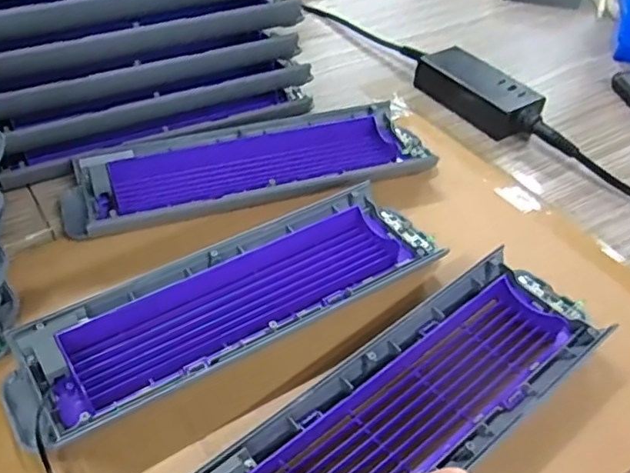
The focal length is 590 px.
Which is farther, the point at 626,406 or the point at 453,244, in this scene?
the point at 453,244

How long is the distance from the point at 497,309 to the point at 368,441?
13.2cm

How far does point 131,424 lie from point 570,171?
1.409ft

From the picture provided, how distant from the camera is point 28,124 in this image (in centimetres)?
44.3

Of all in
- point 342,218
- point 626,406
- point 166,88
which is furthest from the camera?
point 166,88

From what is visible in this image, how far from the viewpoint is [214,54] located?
49.5cm

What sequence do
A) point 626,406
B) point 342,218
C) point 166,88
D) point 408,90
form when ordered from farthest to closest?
point 408,90 > point 166,88 > point 342,218 > point 626,406

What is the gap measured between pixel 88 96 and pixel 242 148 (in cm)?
12.6

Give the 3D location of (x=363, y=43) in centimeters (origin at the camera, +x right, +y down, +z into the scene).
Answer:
(5.2, -21.5, 70.3)

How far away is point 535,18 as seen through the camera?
31.32 inches

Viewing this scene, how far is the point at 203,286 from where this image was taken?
37.7 cm

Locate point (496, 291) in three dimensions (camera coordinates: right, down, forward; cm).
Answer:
(11.6, 3.7, 39.5)

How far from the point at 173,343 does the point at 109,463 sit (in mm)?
81

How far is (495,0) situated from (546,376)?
615 millimetres

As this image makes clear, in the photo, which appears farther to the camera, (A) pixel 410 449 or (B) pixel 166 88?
(B) pixel 166 88

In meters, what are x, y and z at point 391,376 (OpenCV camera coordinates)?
(0.044, 0.083, 0.348)

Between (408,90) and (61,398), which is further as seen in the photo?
(408,90)

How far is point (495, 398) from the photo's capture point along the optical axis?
1.126 feet

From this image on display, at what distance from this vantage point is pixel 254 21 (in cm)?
49.8

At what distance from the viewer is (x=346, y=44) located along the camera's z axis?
0.709 m

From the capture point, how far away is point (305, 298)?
0.390 meters

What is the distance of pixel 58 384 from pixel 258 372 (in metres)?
0.117

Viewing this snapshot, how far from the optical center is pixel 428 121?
0.582m
